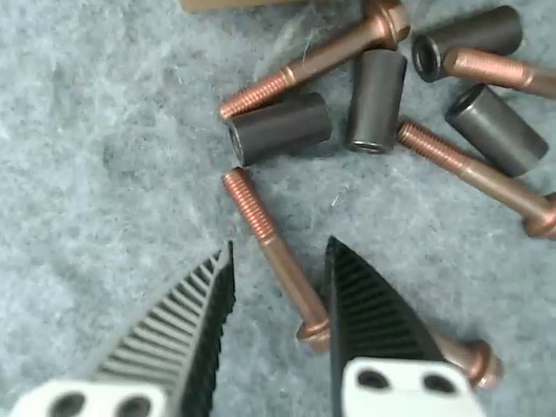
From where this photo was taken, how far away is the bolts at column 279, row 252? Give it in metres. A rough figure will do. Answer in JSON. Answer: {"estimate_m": 0.14}
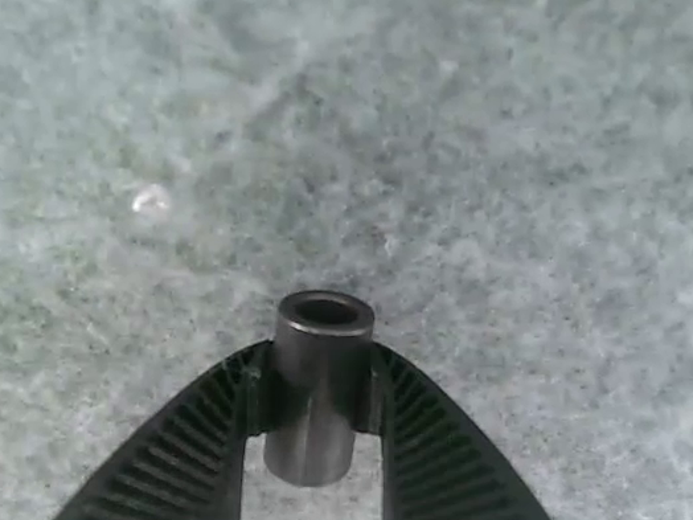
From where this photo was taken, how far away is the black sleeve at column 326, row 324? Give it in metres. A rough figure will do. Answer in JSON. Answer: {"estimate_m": 0.11}
